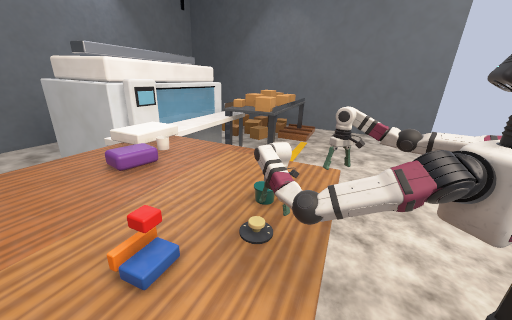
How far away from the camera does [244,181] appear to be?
1.318 m

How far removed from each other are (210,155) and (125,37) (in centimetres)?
537.5

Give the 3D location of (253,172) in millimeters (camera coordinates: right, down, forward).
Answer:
(-16, 81, 1447)

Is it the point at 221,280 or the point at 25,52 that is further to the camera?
the point at 25,52

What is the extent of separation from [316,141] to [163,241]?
4.968 metres

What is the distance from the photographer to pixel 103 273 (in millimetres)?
680

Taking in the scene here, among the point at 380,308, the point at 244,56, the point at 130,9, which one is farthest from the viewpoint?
the point at 244,56

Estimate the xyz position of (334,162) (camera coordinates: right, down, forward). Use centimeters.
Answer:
(140.9, 4.5, 402.6)

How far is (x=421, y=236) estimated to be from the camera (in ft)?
7.117

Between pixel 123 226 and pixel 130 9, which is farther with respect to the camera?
pixel 130 9

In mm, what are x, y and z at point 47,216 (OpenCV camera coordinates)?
(-894, 242, 962)

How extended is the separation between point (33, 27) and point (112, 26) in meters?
1.520

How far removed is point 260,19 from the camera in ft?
21.033

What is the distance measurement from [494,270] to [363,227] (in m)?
0.974

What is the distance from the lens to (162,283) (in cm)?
65.6

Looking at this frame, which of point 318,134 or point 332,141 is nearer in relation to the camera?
point 332,141

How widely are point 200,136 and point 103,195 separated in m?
2.934

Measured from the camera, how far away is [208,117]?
3.812 meters

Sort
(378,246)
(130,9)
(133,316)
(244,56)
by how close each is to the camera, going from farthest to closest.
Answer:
(244,56)
(130,9)
(378,246)
(133,316)

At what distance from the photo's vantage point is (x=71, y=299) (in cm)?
59.9

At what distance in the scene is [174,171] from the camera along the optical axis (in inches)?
57.42

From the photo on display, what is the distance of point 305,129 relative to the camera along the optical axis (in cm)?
580.6

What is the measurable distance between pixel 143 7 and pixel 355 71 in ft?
18.591
